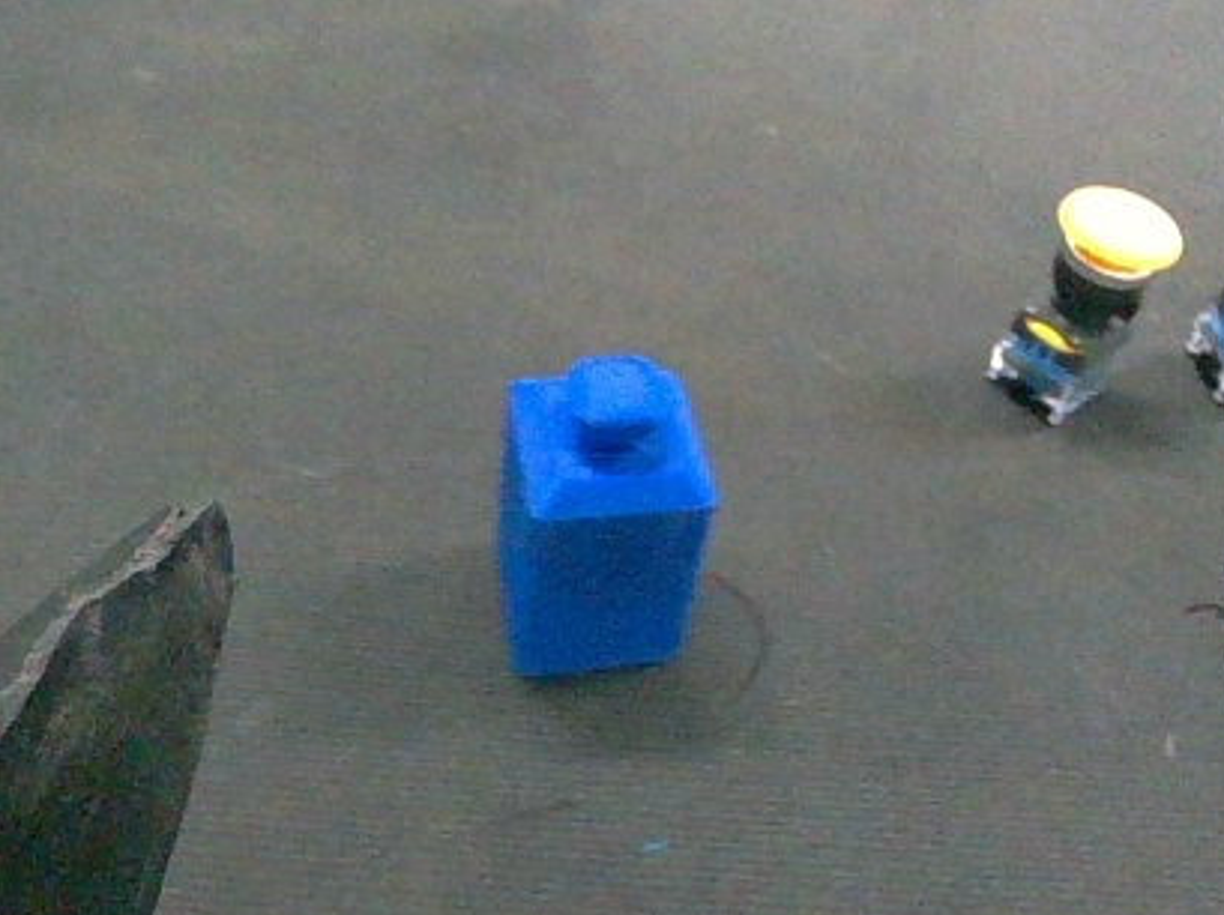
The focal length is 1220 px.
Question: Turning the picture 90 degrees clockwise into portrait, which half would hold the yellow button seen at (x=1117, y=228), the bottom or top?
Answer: bottom

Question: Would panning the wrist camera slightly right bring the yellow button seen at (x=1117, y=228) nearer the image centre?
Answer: yes

